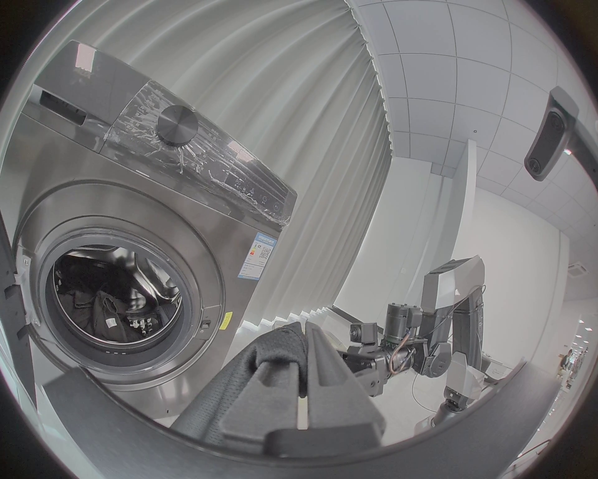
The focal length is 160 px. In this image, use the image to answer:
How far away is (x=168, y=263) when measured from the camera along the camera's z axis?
0.222 meters

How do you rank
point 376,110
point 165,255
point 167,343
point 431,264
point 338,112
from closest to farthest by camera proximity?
point 165,255 → point 167,343 → point 338,112 → point 376,110 → point 431,264

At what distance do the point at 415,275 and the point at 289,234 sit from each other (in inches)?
86.53

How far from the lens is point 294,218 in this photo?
1.072m

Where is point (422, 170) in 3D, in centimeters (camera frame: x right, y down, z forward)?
(210.7, -115.1, 220.0)

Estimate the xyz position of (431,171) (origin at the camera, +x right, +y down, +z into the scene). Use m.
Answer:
(2.321, -1.161, 2.195)

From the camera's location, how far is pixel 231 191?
0.835 feet

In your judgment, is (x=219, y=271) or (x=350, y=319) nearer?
(x=219, y=271)

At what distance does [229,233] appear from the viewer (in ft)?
0.949

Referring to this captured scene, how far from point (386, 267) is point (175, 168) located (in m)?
2.611

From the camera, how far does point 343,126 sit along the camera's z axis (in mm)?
1094

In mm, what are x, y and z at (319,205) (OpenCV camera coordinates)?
(157, -254, 1205)

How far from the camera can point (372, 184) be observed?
196.0 centimetres

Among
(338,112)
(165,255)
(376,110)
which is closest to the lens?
(165,255)

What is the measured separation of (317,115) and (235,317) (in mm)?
1097

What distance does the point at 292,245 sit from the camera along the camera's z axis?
1.134 meters

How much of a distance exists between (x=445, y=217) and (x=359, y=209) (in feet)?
5.323

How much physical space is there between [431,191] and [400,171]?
63.1 cm

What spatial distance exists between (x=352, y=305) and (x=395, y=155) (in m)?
2.714

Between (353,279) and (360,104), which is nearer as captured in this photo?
(360,104)

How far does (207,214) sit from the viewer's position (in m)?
0.246

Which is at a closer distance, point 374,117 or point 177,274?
point 177,274

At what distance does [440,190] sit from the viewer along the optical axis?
2.103 m
